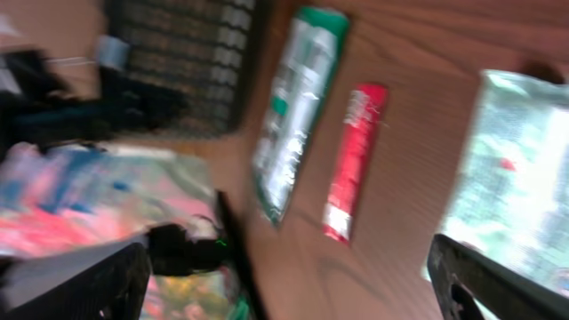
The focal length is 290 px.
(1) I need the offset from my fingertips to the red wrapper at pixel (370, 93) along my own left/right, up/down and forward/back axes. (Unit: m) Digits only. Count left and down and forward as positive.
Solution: (-0.080, -0.015, 0.194)
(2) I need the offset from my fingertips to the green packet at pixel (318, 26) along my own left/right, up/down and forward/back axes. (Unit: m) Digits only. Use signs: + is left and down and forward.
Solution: (-0.042, -0.072, 0.306)
